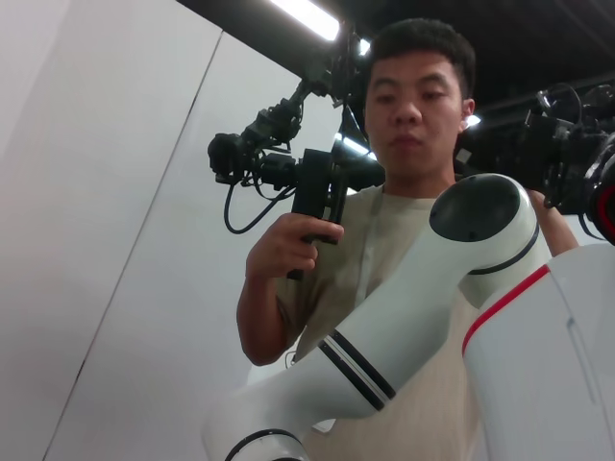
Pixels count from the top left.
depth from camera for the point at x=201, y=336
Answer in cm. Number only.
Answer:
128.5
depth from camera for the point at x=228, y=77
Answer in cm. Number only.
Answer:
133.6
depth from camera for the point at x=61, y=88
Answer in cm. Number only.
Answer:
112.4
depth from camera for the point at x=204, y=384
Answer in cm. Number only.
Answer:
128.3
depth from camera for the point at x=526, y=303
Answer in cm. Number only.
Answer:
34.9
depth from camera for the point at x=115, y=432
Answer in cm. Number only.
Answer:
117.4
